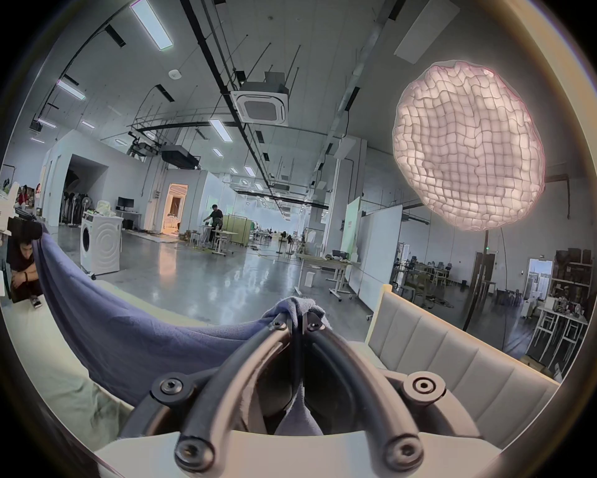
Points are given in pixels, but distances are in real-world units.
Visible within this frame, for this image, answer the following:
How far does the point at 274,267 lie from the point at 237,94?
14.292 ft

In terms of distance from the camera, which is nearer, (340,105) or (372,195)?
(340,105)

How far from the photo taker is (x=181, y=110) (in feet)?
12.555

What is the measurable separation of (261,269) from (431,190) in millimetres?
4300

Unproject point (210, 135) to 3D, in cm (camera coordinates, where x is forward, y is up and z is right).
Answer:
(566.3, 412.0, -347.5)

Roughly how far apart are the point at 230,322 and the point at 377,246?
259.3cm

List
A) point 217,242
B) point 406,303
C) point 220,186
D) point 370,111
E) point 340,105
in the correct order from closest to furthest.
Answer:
point 406,303
point 340,105
point 370,111
point 217,242
point 220,186

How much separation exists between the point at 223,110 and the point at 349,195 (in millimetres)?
4816

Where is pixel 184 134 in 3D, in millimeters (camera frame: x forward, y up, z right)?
(5262, 4147, -4538)

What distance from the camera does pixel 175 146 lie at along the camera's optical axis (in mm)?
4786

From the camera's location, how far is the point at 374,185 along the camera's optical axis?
22.152 ft

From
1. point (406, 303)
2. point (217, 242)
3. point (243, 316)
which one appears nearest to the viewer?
point (406, 303)

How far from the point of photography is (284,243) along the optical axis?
274.05 inches

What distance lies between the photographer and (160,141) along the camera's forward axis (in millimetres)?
4871

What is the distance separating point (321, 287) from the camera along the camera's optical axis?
3.862m

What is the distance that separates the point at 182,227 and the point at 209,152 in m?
3.279

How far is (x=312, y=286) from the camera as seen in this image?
3858 mm

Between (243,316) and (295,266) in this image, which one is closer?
(243,316)

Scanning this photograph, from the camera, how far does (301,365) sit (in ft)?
0.267

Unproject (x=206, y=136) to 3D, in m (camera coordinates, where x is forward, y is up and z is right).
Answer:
(5.715, 4.125, -3.720)

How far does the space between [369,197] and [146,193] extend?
363.03 inches

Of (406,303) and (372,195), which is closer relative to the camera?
(406,303)

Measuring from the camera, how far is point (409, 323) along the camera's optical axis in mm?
628
